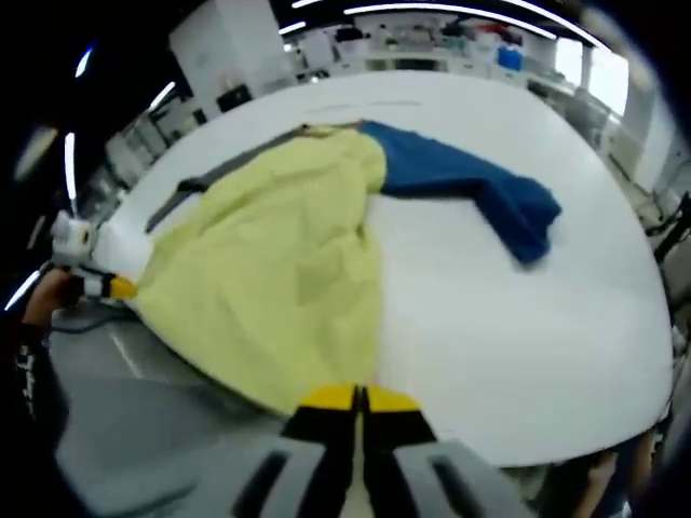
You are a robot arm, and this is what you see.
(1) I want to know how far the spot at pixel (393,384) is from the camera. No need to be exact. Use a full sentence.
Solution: The depth of the spot at pixel (393,384) is 13 cm.
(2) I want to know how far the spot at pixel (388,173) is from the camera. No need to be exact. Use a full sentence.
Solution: The depth of the spot at pixel (388,173) is 23 cm.
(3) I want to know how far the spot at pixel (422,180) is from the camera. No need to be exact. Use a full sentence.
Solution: The depth of the spot at pixel (422,180) is 21 cm.
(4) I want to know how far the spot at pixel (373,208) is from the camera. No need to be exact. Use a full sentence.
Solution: The depth of the spot at pixel (373,208) is 21 cm.
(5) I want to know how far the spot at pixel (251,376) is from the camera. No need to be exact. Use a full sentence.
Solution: The depth of the spot at pixel (251,376) is 13 cm.
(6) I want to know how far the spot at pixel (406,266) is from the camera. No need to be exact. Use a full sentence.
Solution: The depth of the spot at pixel (406,266) is 18 cm.
